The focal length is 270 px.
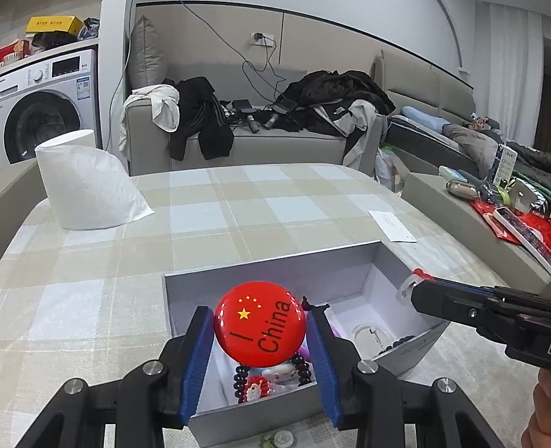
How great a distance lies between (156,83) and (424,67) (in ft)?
7.93

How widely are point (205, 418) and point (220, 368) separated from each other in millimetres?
84

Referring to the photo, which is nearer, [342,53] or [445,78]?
[342,53]

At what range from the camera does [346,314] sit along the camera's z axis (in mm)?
232

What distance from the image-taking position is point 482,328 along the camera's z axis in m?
0.10

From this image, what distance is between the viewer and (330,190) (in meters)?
0.48

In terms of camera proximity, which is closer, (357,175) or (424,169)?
(357,175)

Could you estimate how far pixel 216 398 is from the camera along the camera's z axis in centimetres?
15.2

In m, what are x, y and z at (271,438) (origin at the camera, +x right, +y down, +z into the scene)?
(0.000, 0.128, 0.127)

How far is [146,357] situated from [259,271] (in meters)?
0.11

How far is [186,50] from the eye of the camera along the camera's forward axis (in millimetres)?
1420

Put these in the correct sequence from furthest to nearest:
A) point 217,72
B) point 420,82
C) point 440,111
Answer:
point 440,111 > point 420,82 > point 217,72

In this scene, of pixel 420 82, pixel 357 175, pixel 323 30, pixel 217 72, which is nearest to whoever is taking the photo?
pixel 357 175

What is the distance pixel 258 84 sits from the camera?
1.60m

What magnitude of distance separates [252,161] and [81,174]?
3.262ft

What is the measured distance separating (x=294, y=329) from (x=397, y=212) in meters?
0.40

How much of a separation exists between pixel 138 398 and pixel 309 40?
7.234ft

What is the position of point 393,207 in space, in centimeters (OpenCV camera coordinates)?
(21.2, -3.3, 45.9)

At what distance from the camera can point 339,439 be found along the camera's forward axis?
0.13 m

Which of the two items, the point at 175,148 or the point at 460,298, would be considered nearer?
the point at 460,298

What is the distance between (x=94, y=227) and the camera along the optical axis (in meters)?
0.30

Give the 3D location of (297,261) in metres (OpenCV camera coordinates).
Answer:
(0.016, 0.028, 0.201)

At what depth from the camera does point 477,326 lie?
0.353 feet
